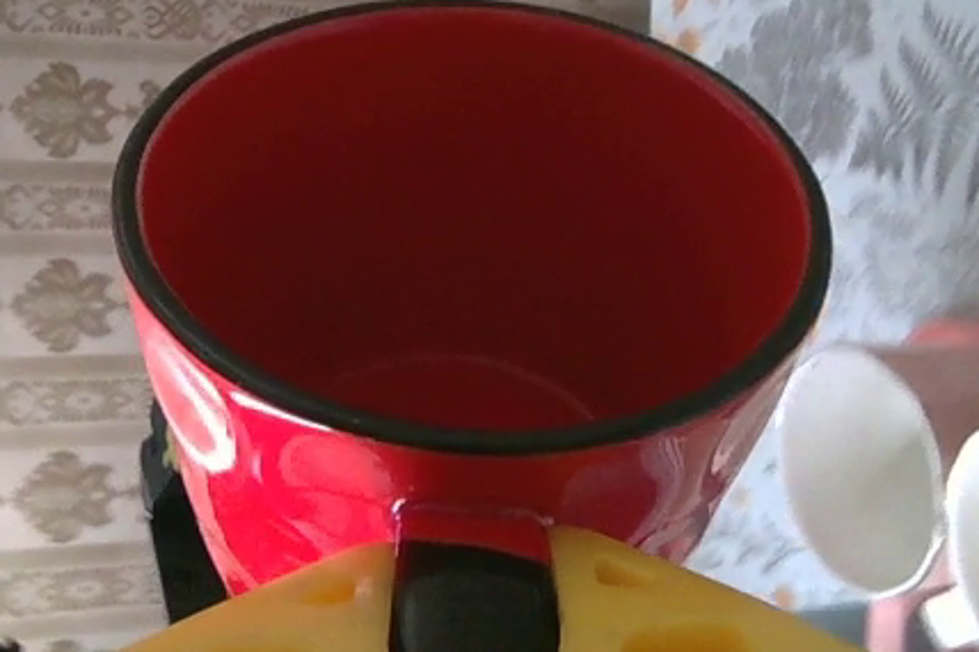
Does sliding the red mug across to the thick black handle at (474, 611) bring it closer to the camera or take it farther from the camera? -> Closer
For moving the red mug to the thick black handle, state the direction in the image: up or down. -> Down
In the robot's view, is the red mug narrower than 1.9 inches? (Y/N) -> N
